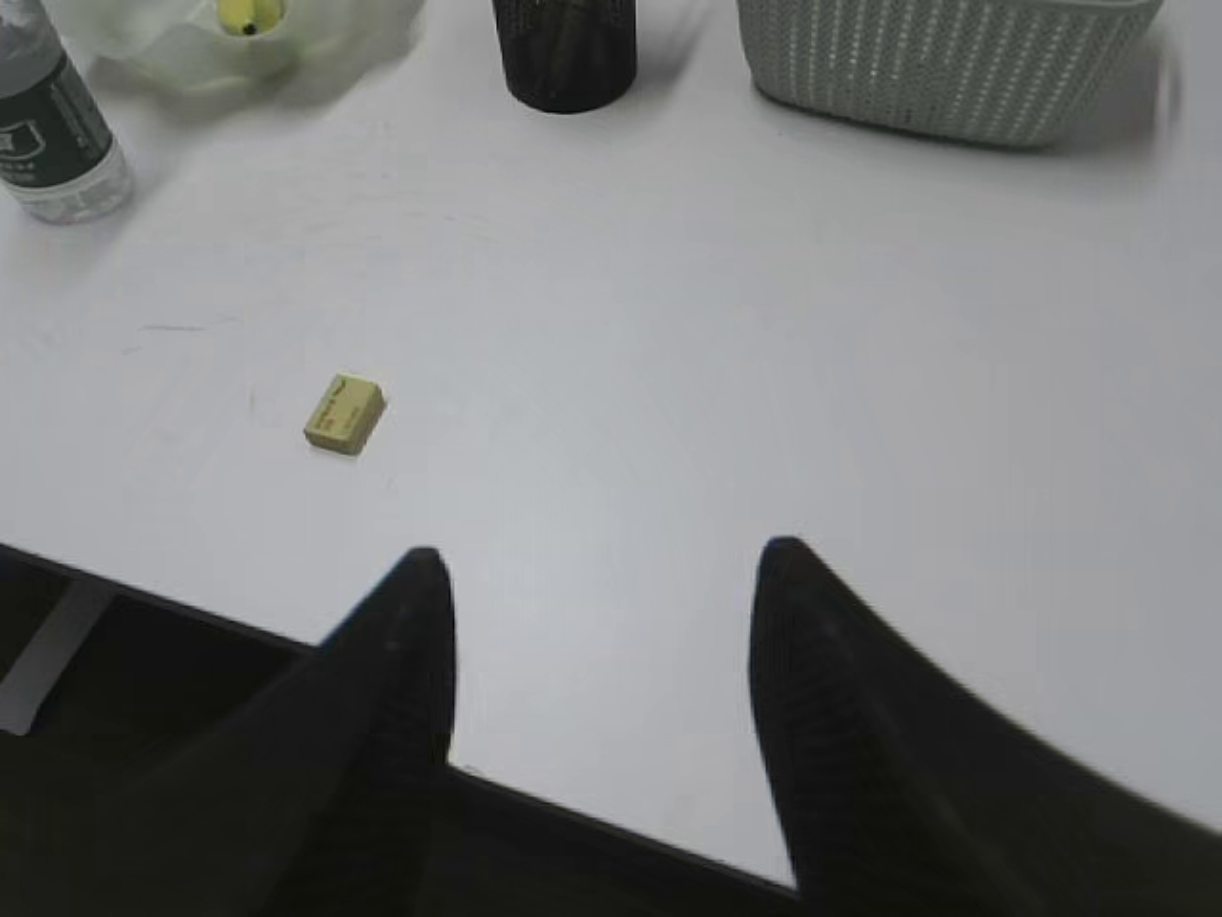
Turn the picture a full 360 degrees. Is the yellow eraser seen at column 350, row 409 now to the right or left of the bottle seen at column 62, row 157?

Right.

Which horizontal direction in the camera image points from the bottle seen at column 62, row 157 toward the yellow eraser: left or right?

Right.

